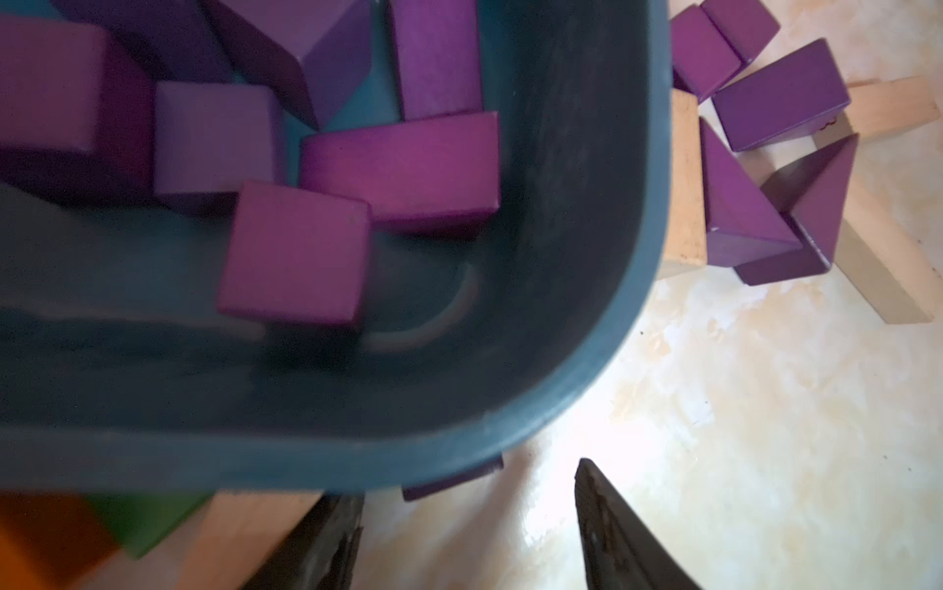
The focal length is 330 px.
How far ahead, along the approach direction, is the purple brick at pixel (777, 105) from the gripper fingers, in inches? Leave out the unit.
4.0
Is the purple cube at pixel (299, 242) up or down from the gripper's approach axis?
up
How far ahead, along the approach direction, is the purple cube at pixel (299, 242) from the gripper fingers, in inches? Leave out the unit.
0.4
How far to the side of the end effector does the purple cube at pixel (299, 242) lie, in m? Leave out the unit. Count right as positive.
-0.039
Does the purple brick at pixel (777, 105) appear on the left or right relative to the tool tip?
right
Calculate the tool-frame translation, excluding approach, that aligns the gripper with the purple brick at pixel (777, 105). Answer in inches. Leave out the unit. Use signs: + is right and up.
[5.4, 3.5]
